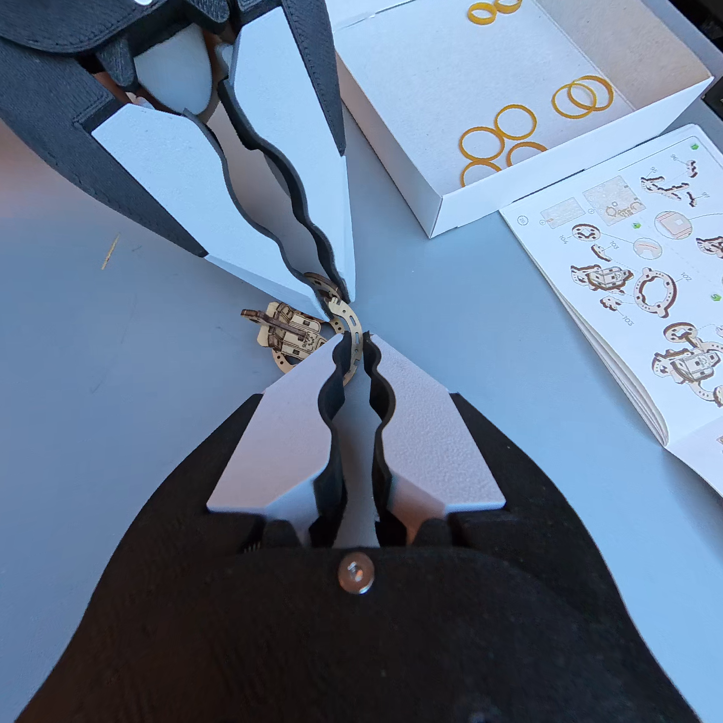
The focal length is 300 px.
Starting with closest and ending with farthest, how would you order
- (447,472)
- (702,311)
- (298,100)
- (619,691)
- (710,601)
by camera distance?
(619,691)
(447,472)
(298,100)
(710,601)
(702,311)

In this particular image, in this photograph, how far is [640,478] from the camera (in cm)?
14.8

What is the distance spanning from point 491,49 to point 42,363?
0.351 metres

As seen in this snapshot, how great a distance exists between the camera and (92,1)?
70 mm

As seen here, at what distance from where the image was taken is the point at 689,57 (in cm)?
16.9

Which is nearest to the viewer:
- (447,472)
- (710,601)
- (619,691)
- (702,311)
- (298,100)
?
(619,691)

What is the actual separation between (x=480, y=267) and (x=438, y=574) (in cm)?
16.5

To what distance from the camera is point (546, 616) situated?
45mm

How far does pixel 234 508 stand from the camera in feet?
0.209

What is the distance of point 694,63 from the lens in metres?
0.168

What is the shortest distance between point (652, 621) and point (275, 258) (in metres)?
0.226

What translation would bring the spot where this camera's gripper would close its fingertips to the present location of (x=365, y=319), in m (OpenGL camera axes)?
(0.004, 0.010, -0.017)

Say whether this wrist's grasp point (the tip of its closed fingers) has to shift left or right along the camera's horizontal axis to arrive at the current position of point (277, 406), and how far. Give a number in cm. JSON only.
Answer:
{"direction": "left", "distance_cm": 2.4}

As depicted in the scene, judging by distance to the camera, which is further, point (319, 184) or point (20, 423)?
point (20, 423)

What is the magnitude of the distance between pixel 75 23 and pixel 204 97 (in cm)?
3.9

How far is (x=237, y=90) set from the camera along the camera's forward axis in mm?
91

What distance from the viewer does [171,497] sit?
2.59 inches

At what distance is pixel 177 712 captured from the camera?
3.7 centimetres

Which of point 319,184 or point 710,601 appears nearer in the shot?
point 319,184

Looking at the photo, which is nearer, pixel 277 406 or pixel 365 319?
pixel 277 406

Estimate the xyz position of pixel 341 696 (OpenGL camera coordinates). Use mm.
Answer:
(-3, -43, -38)

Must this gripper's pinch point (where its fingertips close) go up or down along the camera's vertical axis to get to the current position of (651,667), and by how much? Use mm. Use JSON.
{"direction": "down", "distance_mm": 57}

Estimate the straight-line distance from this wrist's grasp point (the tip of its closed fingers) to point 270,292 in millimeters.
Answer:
47

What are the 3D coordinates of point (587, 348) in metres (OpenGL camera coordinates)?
(0.123, 0.007, -0.164)

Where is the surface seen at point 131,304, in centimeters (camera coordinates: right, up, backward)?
(-13.3, 3.3, -17.5)

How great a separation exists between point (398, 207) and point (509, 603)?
19.3cm
